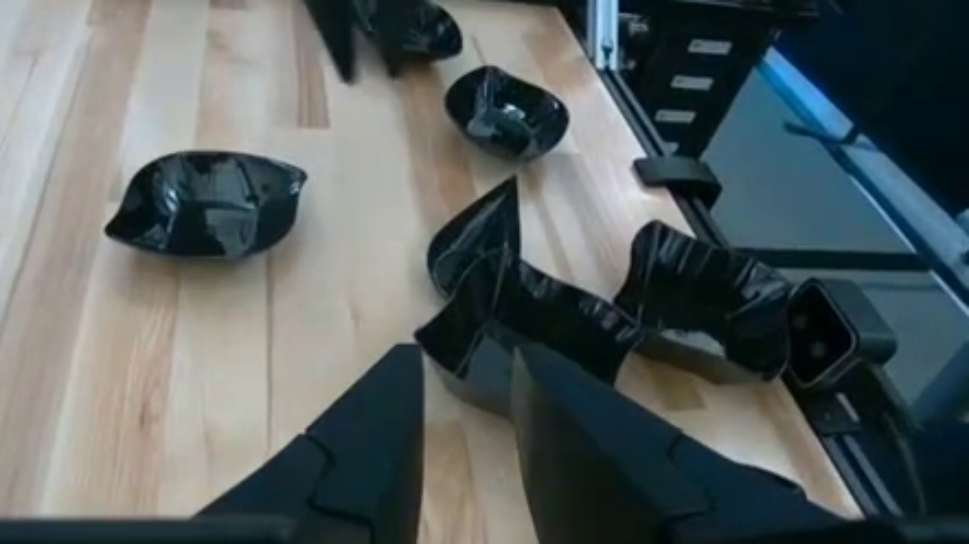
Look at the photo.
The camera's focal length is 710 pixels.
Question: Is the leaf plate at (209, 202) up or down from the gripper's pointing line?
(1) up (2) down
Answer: (2) down

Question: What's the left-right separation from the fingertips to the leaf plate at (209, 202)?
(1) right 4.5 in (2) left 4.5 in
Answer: (2) left 4.5 in

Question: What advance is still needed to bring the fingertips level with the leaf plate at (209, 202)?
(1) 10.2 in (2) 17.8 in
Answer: (1) 10.2 in

